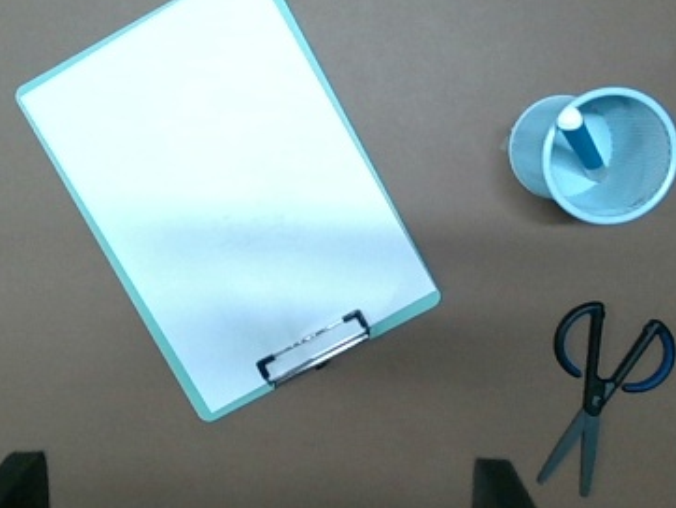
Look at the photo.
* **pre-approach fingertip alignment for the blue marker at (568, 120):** right by 17.3 centimeters / up by 8.3 centimeters
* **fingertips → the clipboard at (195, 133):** 43.4 centimeters
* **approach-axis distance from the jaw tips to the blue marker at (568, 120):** 29.8 centimeters
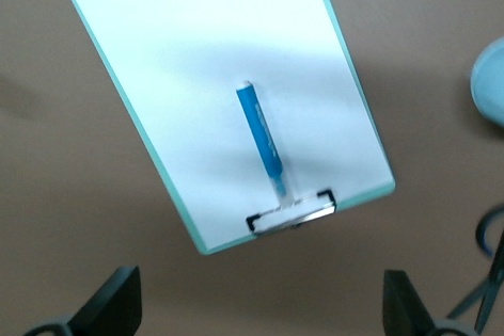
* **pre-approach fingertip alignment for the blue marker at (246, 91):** left by 3.1 centimeters / up by 6.9 centimeters
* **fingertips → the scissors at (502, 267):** 37.1 centimeters
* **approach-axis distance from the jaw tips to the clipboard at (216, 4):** 23.7 centimeters
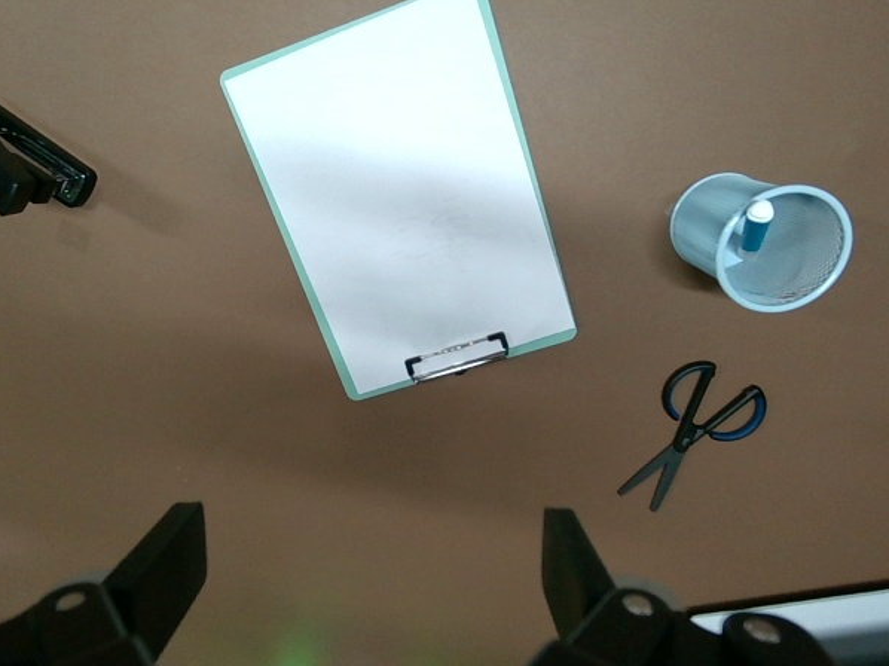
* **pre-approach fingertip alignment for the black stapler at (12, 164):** left by 29.1 centimeters / up by 13.9 centimeters
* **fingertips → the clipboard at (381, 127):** 37.6 centimeters
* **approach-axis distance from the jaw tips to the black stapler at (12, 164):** 28.6 centimeters
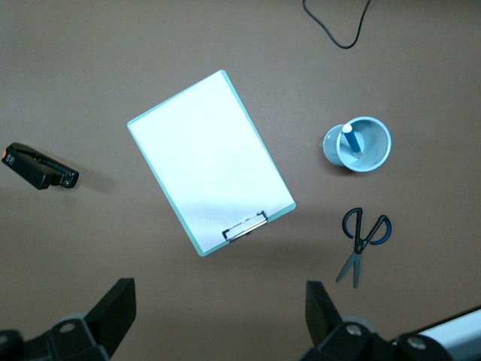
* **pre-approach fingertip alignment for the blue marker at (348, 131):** right by 18.0 centimeters / up by 10.3 centimeters
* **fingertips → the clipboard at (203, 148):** 44.0 centimeters
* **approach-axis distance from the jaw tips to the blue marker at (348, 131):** 30.5 centimeters
